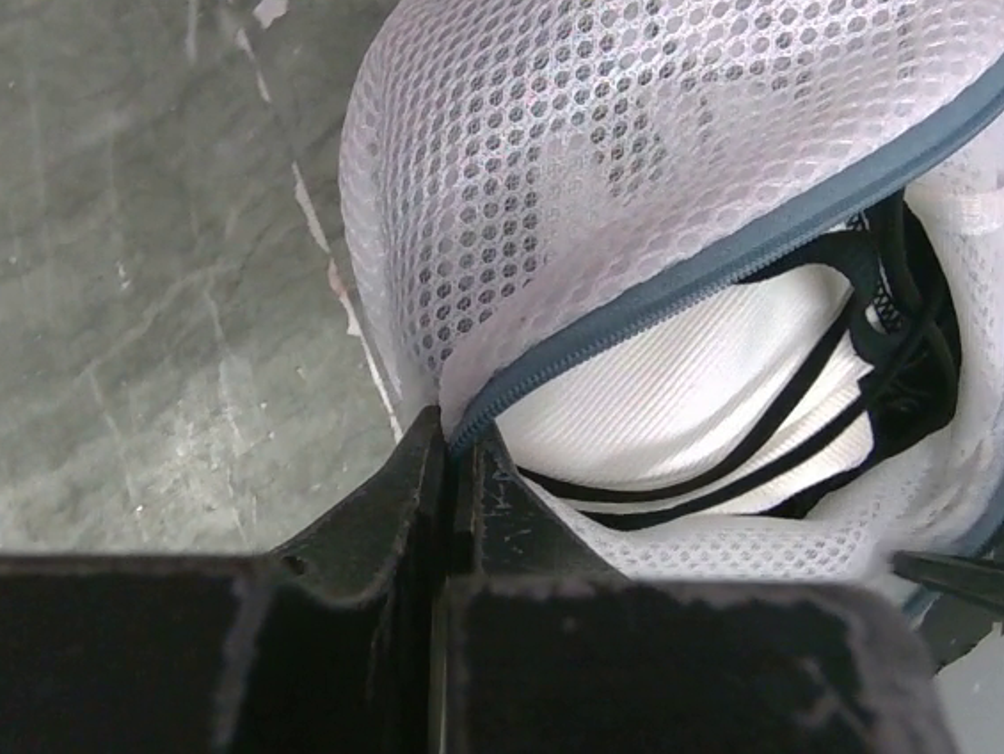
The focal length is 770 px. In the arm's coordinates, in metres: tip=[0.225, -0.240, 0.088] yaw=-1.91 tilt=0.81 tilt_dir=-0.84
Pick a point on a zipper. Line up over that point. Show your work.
Zipper: at (985, 98)
Going straight down, the gripper lands at: (351, 346)
Gap right in the image ≈ 0.062 m
Gap up in the image ≈ 0.060 m
Image right, in the arm's axes = (cos(yaw), sin(yaw)) = (cos(-1.91), sin(-1.91)) = (-0.333, -0.943)
Image up, in the arm's axes = (-sin(yaw), cos(yaw)) = (0.943, -0.333)
Move = gap right × image right + gap up × image up = 0.062 × (-0.333, -0.943) + 0.060 × (0.943, -0.333) = (0.036, -0.078) m
New position = tip + move = (0.225, -0.240) + (0.036, -0.078) = (0.261, -0.318) m
Length of the move = √(0.036² + (-0.078)²) = 0.086 m
Already lined up (within 0.02 m)? 0.086 ≥ 0.02, so no
